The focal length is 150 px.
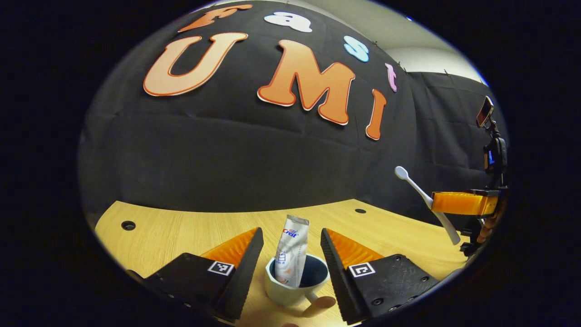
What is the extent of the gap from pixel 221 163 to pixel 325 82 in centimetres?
48.5

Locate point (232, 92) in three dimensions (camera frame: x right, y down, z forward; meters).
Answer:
(-0.165, -0.238, 0.336)

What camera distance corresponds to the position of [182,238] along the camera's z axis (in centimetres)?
23.4

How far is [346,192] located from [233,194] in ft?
1.743

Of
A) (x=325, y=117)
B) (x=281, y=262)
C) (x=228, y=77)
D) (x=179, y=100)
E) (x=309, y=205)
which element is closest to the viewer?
(x=281, y=262)

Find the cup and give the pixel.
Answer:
[288, 295]

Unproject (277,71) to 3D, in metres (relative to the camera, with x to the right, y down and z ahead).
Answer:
(-0.041, -0.344, 0.368)

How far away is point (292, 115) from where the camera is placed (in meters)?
0.438

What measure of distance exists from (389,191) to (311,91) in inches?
38.28

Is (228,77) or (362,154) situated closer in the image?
(228,77)

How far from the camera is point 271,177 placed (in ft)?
1.546

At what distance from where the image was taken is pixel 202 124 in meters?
0.329

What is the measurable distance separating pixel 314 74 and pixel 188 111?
0.441 meters

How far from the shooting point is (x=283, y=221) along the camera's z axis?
431mm

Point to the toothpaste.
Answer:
(291, 251)

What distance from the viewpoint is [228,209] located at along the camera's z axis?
0.430 metres

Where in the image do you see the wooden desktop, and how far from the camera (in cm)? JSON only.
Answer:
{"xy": [182, 231], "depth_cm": 25.7}

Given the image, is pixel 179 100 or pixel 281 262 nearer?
pixel 281 262

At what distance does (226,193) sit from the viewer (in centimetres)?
41.6

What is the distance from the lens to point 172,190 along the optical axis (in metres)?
0.329
